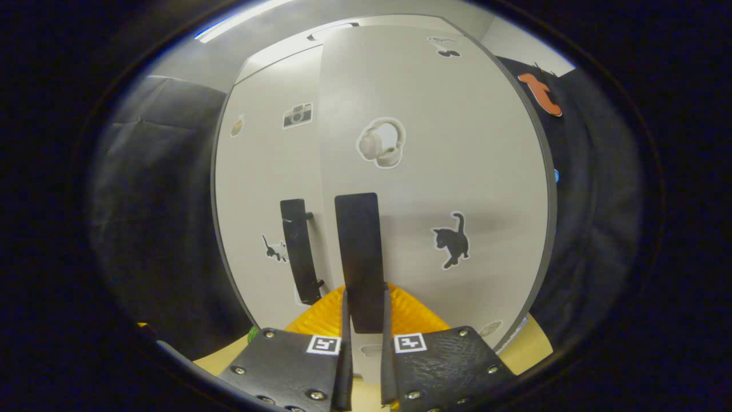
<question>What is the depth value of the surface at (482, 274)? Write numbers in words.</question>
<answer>Fifteen centimetres</answer>
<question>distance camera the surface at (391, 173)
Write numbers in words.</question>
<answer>Sixteen centimetres</answer>
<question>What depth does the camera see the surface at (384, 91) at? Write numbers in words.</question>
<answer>Fifteen centimetres</answer>
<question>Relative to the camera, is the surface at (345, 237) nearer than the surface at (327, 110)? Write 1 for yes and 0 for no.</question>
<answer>1</answer>
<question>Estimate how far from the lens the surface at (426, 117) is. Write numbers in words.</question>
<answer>Fifteen centimetres</answer>
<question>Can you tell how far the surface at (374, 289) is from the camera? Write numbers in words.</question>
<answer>Thirteen centimetres</answer>
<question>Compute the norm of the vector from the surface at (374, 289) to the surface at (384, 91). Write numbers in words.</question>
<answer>Twenty-one centimetres</answer>
